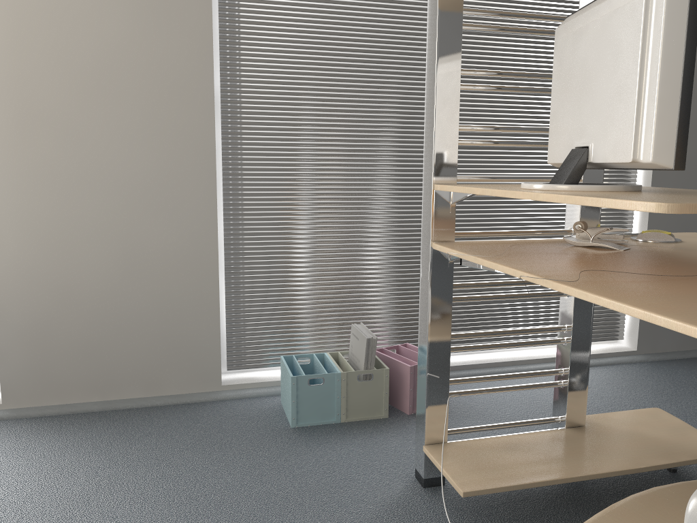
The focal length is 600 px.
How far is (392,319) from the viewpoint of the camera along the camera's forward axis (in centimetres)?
268

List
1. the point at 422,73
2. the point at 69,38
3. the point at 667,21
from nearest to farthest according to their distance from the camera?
1. the point at 667,21
2. the point at 69,38
3. the point at 422,73

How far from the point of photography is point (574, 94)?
1348mm

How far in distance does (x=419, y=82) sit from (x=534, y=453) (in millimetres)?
1560

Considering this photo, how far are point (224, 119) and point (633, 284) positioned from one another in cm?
173

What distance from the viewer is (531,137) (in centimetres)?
272

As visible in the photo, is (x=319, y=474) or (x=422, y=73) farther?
(x=422, y=73)

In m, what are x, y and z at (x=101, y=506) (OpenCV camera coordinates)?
(-0.68, 0.68, 1.67)

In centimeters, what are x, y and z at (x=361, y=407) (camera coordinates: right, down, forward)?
(5, 54, 224)

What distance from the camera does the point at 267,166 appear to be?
7.97ft

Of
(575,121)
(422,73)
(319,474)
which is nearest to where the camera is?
(575,121)

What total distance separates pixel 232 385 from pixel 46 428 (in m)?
0.68

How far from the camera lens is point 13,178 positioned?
214 centimetres

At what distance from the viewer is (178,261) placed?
91.6 inches

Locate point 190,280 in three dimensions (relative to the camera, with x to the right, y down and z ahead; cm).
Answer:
(-62, 8, 235)

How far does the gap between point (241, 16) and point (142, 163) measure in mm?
680

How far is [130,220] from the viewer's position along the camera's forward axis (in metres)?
2.26

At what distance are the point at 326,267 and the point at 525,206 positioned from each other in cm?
97

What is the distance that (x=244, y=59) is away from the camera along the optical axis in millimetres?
2342

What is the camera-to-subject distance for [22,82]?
2.10 metres

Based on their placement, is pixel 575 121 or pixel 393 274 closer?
pixel 575 121

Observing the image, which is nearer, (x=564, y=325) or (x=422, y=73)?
(x=564, y=325)

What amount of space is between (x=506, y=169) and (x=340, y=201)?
78 cm
